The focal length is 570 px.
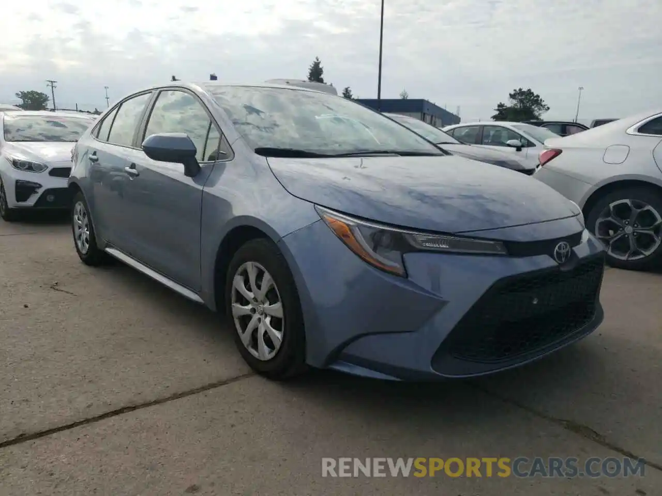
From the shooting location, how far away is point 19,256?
543cm

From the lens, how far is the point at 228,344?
132 inches

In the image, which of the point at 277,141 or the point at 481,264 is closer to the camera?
the point at 481,264

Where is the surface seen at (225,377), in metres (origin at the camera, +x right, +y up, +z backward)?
(-0.54, -0.67, -2.92)

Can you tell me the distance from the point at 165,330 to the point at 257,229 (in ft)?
3.89

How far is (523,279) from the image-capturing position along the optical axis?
2.38 m

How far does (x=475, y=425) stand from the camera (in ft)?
8.12

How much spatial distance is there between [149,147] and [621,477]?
275 centimetres

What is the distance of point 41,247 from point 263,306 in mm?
4109

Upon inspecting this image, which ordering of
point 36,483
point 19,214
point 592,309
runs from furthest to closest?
point 19,214, point 592,309, point 36,483

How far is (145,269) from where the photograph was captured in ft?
12.7

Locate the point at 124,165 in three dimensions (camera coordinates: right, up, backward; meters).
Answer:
(-1.48, 0.60, -4.06)

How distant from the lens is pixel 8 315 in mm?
3754

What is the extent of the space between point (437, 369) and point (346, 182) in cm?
93

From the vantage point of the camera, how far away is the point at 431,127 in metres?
8.20

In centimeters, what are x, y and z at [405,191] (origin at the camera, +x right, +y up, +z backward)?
(34, 26, -258)

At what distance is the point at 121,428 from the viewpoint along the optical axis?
2.43 m

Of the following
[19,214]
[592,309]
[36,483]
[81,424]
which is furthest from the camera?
[19,214]

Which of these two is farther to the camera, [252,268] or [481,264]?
[252,268]

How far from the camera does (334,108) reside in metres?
3.76

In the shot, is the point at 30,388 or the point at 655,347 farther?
the point at 655,347

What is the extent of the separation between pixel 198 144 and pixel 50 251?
3.11 m

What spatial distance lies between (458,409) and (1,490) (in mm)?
1862
